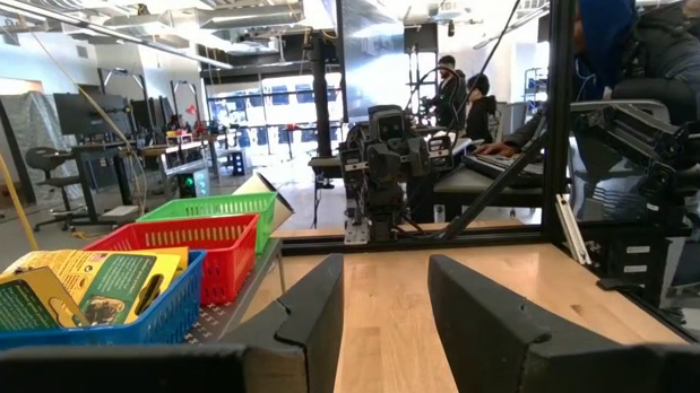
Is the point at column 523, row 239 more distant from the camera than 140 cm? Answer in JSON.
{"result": false}

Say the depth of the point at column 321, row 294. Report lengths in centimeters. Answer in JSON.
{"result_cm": 8}

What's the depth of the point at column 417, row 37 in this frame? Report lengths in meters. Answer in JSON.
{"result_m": 4.98}

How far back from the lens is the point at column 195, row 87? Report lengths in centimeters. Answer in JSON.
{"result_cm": 508}

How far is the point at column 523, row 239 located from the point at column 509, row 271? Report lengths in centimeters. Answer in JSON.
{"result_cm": 15}

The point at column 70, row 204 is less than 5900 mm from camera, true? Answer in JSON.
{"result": true}

